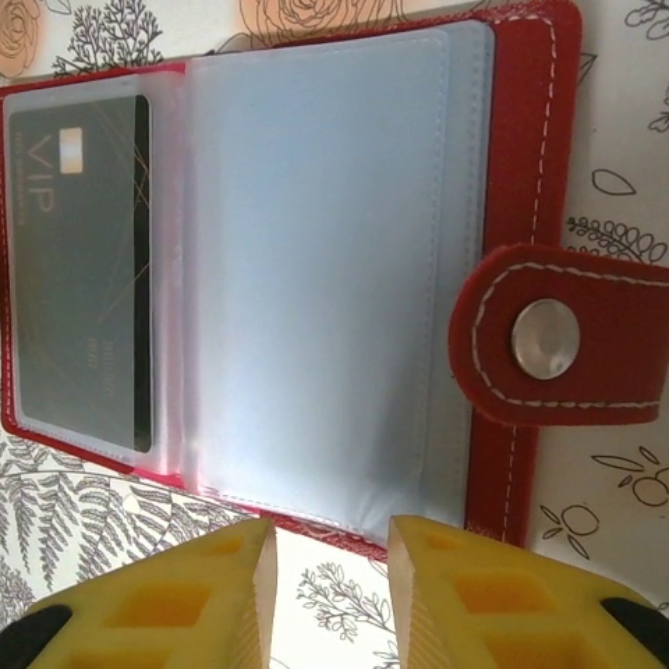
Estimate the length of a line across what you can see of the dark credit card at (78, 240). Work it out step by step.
True span ≈ 8.5 cm
Edges: (78, 104), (80, 434)
Apparent span = √((80 − 78)² + (434 − 104)²) = 330 px
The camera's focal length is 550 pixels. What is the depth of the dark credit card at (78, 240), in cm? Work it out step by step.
Distance from the camera = focal length × true span ÷ apparent span = 550 × 8.5 ÷ 330 = 14.2 cm
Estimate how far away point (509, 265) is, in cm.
6.4
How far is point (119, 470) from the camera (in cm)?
14.6
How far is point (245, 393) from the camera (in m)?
0.119
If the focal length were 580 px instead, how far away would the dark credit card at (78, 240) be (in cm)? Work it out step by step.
Distance from the camera = focal length × true span ÷ apparent span = 580 × 8.5 ÷ 330 = 14.9 cm
